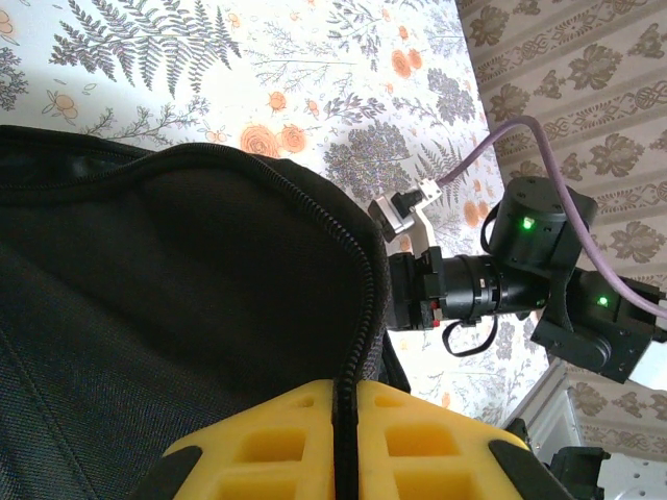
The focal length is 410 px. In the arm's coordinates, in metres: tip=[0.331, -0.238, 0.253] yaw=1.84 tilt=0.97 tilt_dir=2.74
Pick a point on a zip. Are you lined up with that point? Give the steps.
Zip: at (344, 416)
Where the gripper would land, going straight down: (102, 371)
Error right in the picture ~ -0.009 m, ignoring height (the point only appears right of the landing spot because of the viewpoint)
Error up in the picture ~ -0.002 m
Picture right, in the arm's axes = (cos(yaw), sin(yaw)) = (cos(1.84), sin(1.84)) = (-0.266, 0.964)
Picture up, in the arm's axes = (-sin(yaw), cos(yaw)) = (-0.964, -0.266)
Move = error right * picture right + error up * picture up = -0.009 * (-0.266, 0.964) + (-0.002) * (-0.964, -0.266) = (0.004, -0.008) m
New position = tip + move = (0.331, -0.238) + (0.004, -0.008) = (0.335, -0.246) m
Length of the move = sqrt(0.004**2 + (-0.008)**2) = 0.009 m
Lined up (within 0.02 m)? 0.009 < 0.02, so yes
